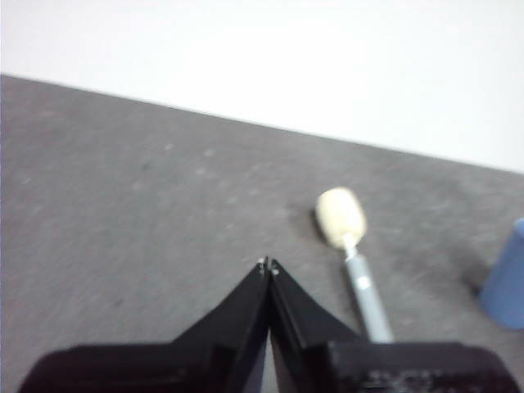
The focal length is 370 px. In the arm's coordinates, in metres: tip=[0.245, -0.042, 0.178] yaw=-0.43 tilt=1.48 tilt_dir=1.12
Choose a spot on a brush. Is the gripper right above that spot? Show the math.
Brush: at (352, 246)
Where the gripper would land: below the image
Gap right in the image: about 0.134 m
Gap up in the image: about 0.253 m
Image right, in the arm's axes = (cos(yaw), sin(yaw)) = (cos(-0.43), sin(-0.43)) = (0.909, -0.417)
Image up, in the arm's axes = (-sin(yaw), cos(yaw)) = (0.417, 0.909)
Move = gap right * image right + gap up * image up = 0.134 * (0.909, -0.417) + 0.253 * (0.417, 0.909) = (0.227, 0.174) m
New position = tip + move = (0.245, -0.042) + (0.227, 0.174) = (0.472, 0.132) m
Length of the move = sqrt(0.227^2 + 0.174^2) = 0.286 m
Lined up (within 0.02 m)? 0.286 >= 0.02, so no
